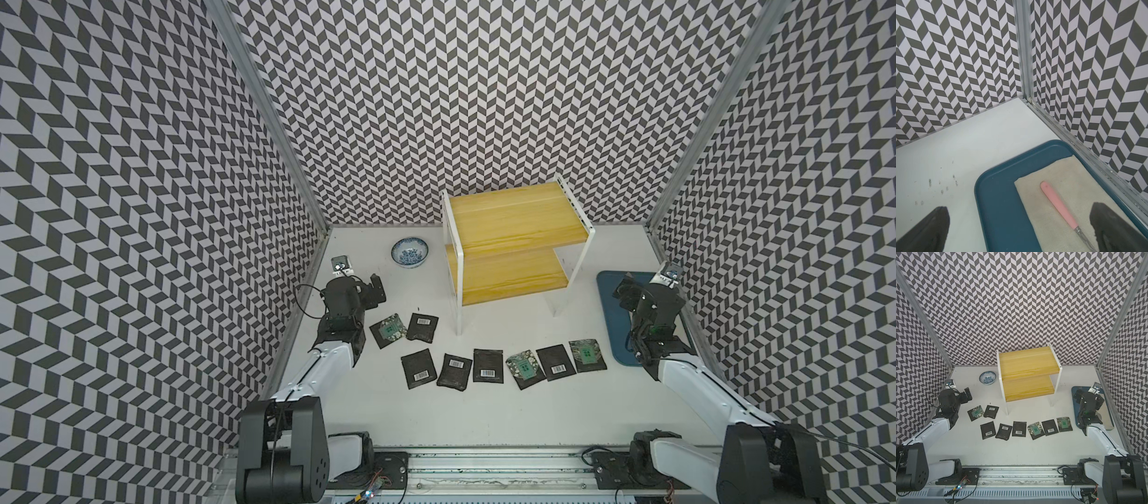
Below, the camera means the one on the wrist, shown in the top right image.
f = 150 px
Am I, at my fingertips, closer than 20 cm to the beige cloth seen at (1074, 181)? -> nope
